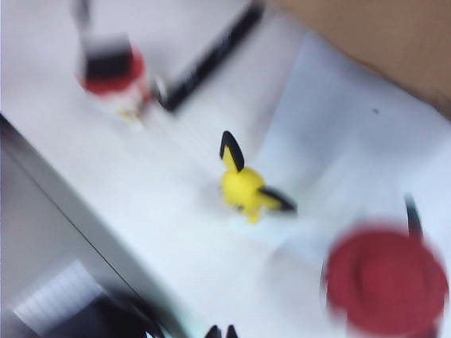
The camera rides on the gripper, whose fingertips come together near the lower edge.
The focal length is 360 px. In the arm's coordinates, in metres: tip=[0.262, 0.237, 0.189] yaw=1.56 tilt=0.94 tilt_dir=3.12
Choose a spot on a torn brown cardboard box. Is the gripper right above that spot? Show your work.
Torn brown cardboard box: at (442, 49)
Spot straight below the gripper: (243, 334)
Gap right in the picture ≈ 0.097 m
Gap up in the picture ≈ 0.134 m
Picture right, in the arm's axes = (cos(yaw), sin(yaw)) = (cos(1.56), sin(1.56)) = (0.011, 1.000)
Picture up, in the arm's axes = (-sin(yaw), cos(yaw)) = (-1.000, 0.011)
Move = gap right × picture right + gap up × picture up = 0.097 × (0.011, 1.000) + 0.134 × (-1.000, 0.011) = (-0.133, 0.098) m
Goal = tip + move = (0.262, 0.237) + (-0.133, 0.098) = (0.129, 0.335) m
Distance to move = √((-0.133)² + 0.098²) = 0.165 m
Lined up (within 0.02 m)? 0.165 ≥ 0.02, so no
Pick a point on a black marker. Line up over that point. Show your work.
Black marker: at (251, 16)
Spot straight below the gripper: (243, 334)
Gap right in the picture ≈ -0.004 m
Gap up in the picture ≈ 0.271 m
Picture right, in the arm's axes = (cos(yaw), sin(yaw)) = (cos(1.56), sin(1.56)) = (0.011, 1.000)
Picture up, in the arm's axes = (-sin(yaw), cos(yaw)) = (-1.000, 0.011)
Move = gap right × picture right + gap up × picture up = -0.004 × (0.011, 1.000) + 0.271 × (-1.000, 0.011) = (-0.271, -0.001) m
Goal = tip + move = (0.262, 0.237) + (-0.271, -0.001) = (-0.009, 0.236) m
Distance to move = √((-0.271)² + (-0.001)²) = 0.271 m
Lined up already (within 0.02 m)? 0.271 ≥ 0.02, so no
